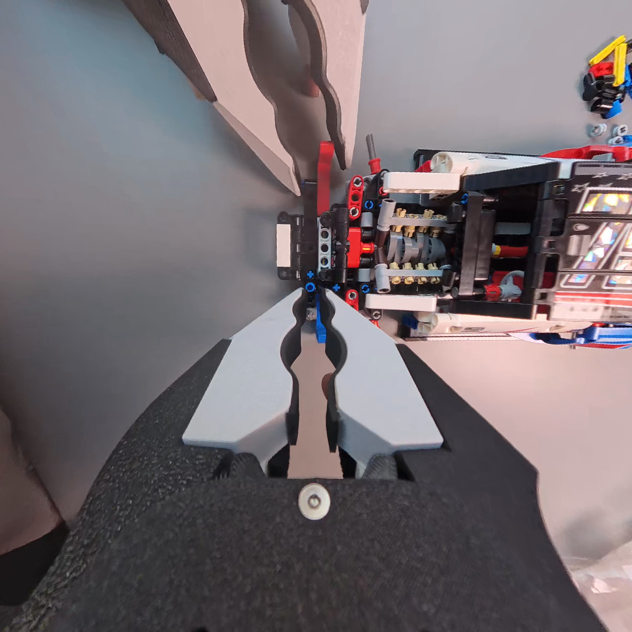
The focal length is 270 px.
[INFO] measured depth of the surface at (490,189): 133mm.
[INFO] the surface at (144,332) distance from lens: 180mm.
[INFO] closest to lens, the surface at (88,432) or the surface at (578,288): The surface at (578,288).
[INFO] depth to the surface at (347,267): 155mm.
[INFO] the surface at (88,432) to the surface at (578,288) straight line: 308mm.
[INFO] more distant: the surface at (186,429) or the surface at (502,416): The surface at (502,416).
